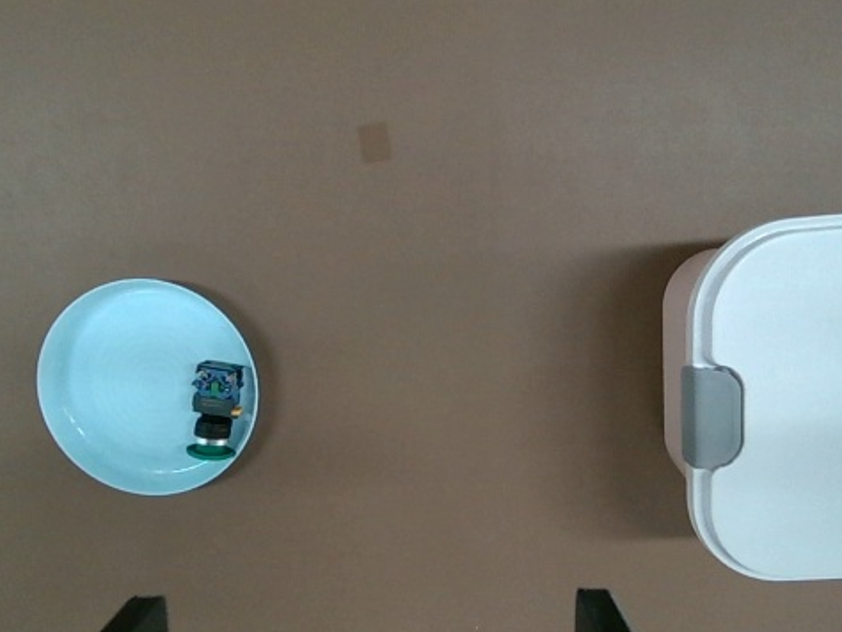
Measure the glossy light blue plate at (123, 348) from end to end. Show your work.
Actual size ≈ 18.0 cm
Edge pixels: (38, 387), (256, 387)
Apparent size = 256 − 38 = 218 px
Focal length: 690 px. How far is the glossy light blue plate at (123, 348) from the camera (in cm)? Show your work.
Distance from the camera = focal length × actual size ÷ apparent size = 690 × 18.0 ÷ 218 = 57.0 cm
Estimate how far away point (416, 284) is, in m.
0.565
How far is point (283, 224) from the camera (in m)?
0.559
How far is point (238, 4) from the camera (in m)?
0.530
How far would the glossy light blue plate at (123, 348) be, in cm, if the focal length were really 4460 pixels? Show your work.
Distance from the camera = focal length × actual size ÷ apparent size = 4460 × 18.0 ÷ 218 = 368.3 cm
